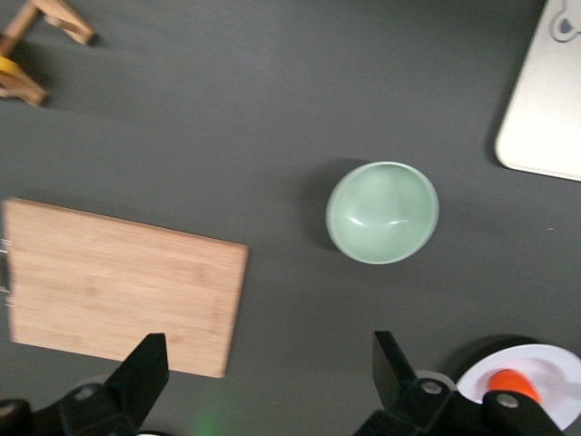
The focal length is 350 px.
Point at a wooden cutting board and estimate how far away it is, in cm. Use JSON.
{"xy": [100, 282], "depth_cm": 51.5}
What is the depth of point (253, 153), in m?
0.466
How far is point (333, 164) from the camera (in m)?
0.472
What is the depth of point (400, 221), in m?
0.477
